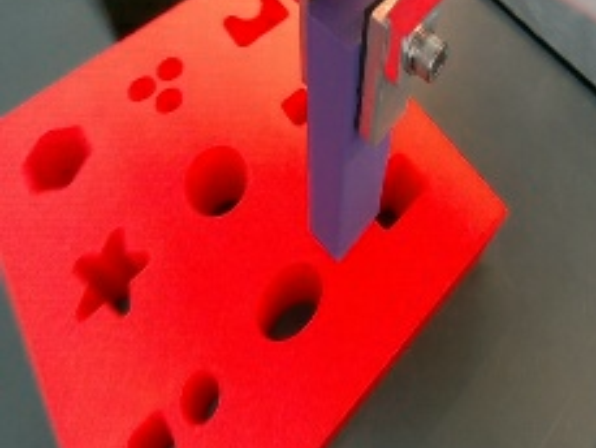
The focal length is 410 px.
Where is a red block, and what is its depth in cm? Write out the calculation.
Pixel: (188, 334)
Endpoints: (55, 86), (348, 413)
Size in pixels = sqrt((348 - 55)**2 + (413 - 86)**2) = 439 px
Real size ~ 23.1 cm
Distance from the camera = focal length * real size / size in pixels = 410 * 23.1 / 439 = 21.6 cm
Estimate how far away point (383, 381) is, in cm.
23.9
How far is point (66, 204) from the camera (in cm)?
22.4
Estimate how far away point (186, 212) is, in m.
0.224
